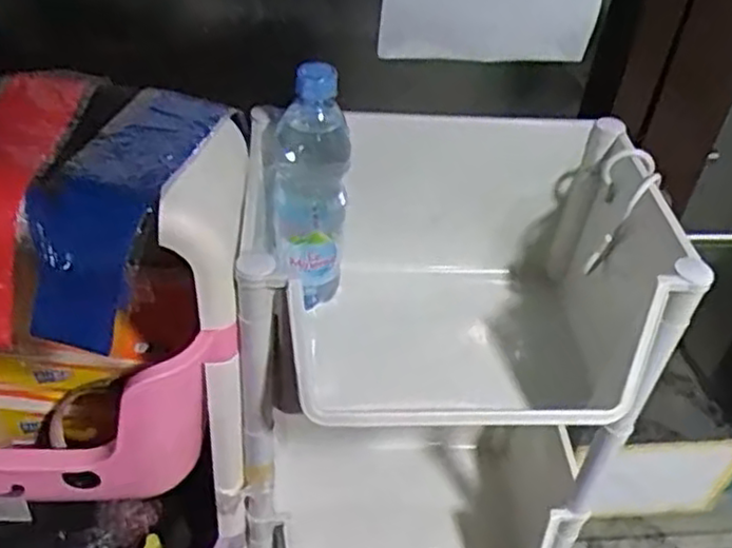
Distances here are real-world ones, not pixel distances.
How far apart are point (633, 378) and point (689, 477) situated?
2.680 feet

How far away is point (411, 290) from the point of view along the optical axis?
800 millimetres

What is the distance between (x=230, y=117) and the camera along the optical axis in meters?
0.568

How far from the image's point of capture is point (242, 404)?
591 millimetres

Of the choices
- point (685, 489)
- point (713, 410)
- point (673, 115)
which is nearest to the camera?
point (673, 115)

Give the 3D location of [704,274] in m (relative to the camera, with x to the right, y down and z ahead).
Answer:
(0.236, 0.000, 0.518)

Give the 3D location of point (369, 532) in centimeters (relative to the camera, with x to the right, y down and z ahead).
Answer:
(0.4, 31.1, 88.8)

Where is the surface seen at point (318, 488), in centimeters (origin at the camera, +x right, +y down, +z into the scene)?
(-5.9, 26.5, 91.4)

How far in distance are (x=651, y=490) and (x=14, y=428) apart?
3.397ft

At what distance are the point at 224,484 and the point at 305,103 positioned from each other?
332 millimetres

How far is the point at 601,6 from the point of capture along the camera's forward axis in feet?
2.341

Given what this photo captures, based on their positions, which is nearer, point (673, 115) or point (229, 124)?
point (229, 124)

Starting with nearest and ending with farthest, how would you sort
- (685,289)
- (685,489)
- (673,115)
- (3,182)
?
(3,182) < (685,289) < (673,115) < (685,489)

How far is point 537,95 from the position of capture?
779 millimetres

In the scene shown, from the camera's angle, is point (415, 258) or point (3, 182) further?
point (415, 258)

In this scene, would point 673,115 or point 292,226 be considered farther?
point 673,115

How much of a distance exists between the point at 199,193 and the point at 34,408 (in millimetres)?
291

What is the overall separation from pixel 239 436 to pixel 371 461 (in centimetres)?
35.7

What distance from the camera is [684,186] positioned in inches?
32.17

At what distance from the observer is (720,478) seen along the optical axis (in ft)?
4.105

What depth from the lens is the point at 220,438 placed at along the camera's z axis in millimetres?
611

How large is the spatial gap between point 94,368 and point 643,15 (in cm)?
59.3

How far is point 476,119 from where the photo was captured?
0.683 m
